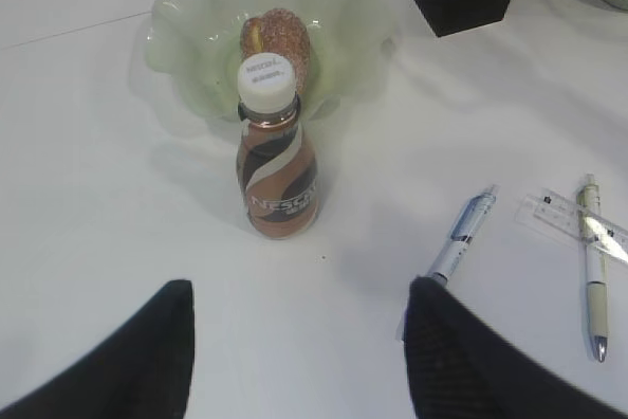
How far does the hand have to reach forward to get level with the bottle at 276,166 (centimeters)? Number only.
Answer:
20.5
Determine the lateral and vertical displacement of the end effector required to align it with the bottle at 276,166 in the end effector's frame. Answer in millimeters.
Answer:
13 to the left, then 37 down
